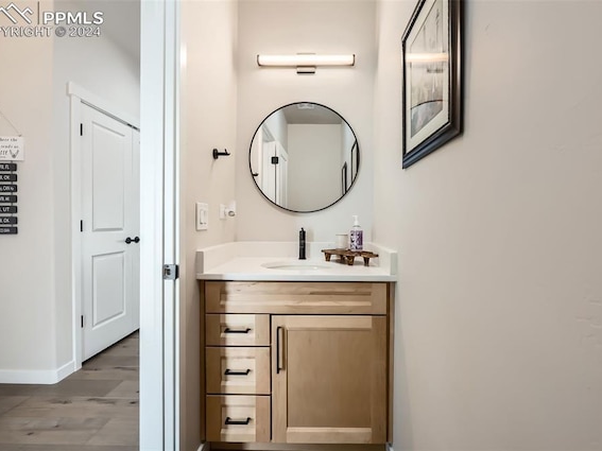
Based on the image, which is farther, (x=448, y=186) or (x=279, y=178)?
(x=279, y=178)

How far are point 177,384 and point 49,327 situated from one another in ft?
5.16

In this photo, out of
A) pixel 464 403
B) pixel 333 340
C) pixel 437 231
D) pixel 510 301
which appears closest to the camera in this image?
pixel 510 301

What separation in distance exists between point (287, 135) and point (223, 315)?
1.22 metres

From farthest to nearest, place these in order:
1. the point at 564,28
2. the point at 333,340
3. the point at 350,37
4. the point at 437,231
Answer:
1. the point at 350,37
2. the point at 333,340
3. the point at 437,231
4. the point at 564,28

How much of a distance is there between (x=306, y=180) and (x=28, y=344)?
2.12 metres

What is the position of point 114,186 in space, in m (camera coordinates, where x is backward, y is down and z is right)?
(-3.06, -0.34, -1.60)

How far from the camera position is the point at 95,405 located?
2070 mm

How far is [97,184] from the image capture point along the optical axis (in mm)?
2821

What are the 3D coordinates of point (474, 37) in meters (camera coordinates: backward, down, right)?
(-0.77, -0.42, 0.39)

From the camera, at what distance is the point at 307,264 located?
80.9 inches

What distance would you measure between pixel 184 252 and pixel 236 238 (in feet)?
3.01

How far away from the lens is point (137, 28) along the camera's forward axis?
288cm

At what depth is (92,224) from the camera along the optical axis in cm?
277

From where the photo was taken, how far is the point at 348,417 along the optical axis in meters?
1.57

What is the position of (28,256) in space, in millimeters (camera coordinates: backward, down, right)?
(-2343, 200, -1780)

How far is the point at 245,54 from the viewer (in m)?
2.23

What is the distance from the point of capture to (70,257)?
249 cm

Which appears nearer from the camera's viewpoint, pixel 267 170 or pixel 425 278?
pixel 425 278

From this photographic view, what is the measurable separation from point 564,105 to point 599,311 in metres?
0.28

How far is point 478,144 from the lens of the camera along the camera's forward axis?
2.45 ft

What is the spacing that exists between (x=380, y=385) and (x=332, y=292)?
46 cm
